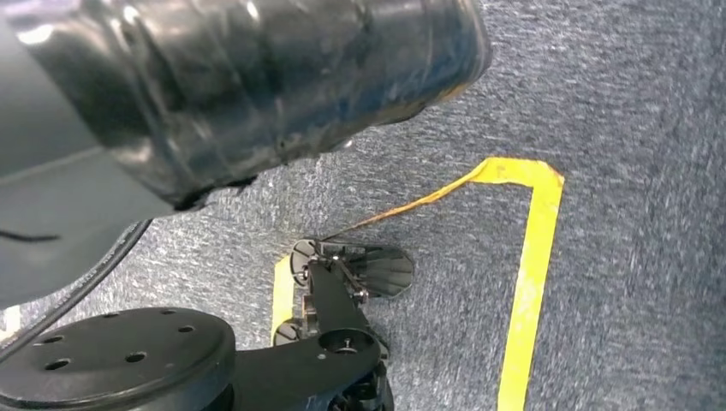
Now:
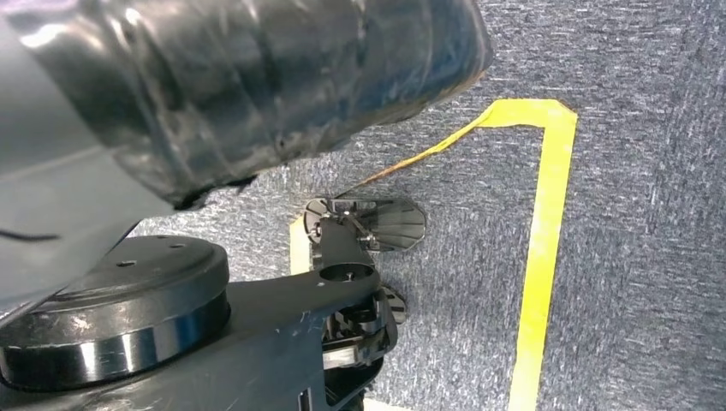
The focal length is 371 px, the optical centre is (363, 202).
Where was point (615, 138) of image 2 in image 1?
[599, 202]
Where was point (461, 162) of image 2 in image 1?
[451, 214]
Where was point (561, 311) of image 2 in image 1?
[542, 366]
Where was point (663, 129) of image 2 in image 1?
[642, 198]
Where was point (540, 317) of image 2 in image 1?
[522, 371]
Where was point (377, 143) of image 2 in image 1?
[370, 189]
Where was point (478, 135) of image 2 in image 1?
[469, 190]
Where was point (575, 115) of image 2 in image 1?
[562, 177]
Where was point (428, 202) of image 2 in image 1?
[417, 251]
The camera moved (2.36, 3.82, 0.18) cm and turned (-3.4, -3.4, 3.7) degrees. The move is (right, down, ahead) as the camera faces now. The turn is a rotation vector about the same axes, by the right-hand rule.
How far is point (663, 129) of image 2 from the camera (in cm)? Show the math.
Match in image 1: (642, 198)
Lens distortion: small
Without the rotation = (642, 198) rotated by (3.4, 3.4, -3.7) degrees = (678, 156)
Disparity in y = 156 - 129 = 27 px
Pixels from centre = 156 - 202 = -46 px
Depth = (focal length * move down - pixels from centre * move ahead) / disparity = (371 * 3.82 - (-46) * 0.18) / 27 = (1417.22 - (-8.28)) / 27 = 1425.5 / 27 = 52.8 cm
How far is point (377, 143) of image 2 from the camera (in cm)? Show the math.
Match in image 1: (370, 189)
Lens distortion: small
Without the rotation = (370, 189) rotated by (3.4, 3.4, -3.7) degrees = (391, 166)
Disparity in y = 166 - 143 = 23 px
Pixels from centre = 166 - 202 = -36 px
Depth = (focal length * move down - pixels from centre * move ahead) / disparity = (371 * 3.82 - (-36) * 0.18) / 23 = (1417.22 - (-6.48)) / 23 = 1423.7 / 23 = 61.9 cm
